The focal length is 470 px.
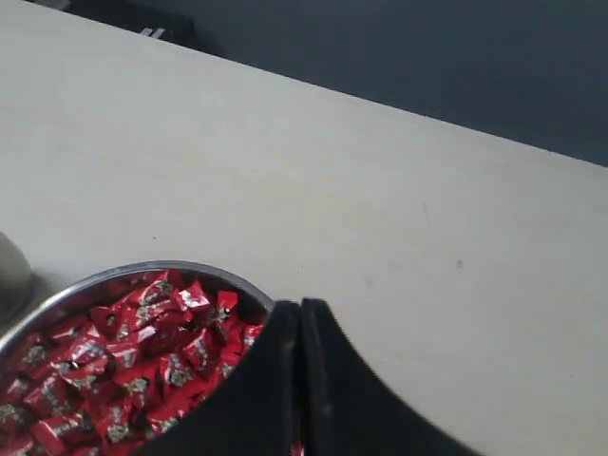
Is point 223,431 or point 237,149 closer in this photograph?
point 223,431

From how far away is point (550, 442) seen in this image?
0.337 meters

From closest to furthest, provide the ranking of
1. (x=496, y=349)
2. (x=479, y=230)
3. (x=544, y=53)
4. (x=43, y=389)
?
(x=43, y=389) < (x=496, y=349) < (x=479, y=230) < (x=544, y=53)

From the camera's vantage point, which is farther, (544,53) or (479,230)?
(544,53)

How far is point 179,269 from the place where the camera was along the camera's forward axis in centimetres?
36.5

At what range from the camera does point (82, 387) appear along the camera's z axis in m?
0.322

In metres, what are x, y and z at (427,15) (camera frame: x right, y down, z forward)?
(0.178, -0.275, 0.676)

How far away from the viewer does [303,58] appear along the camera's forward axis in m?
0.836

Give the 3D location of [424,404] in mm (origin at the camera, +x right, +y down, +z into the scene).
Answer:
(90, 145, 348)

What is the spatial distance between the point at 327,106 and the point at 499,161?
0.195 meters

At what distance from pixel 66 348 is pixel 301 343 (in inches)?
12.25

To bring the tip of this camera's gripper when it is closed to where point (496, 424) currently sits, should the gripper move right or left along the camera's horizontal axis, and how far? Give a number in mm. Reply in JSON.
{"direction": "right", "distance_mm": 141}

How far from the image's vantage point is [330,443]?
6.1 cm

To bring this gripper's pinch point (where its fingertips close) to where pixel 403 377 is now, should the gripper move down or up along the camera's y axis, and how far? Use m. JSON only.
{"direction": "down", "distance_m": 0.098}

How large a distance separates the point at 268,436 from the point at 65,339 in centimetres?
33.7

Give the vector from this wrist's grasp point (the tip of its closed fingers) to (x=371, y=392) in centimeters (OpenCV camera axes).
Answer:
(1.2, -0.2, -4.4)

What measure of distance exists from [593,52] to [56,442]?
0.724m

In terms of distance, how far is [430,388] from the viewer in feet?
1.165

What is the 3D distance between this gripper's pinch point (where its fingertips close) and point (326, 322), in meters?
0.021

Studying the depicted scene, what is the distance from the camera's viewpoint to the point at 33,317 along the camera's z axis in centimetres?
33.9

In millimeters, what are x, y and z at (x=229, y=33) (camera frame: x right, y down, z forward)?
(-137, -325, 878)

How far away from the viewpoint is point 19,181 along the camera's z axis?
1.501 ft

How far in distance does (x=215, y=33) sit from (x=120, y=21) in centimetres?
17.5

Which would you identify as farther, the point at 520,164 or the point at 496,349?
the point at 520,164

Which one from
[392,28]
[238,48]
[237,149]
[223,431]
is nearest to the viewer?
[223,431]

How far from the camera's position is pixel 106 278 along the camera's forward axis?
14.14 inches

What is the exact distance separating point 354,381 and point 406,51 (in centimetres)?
72.3
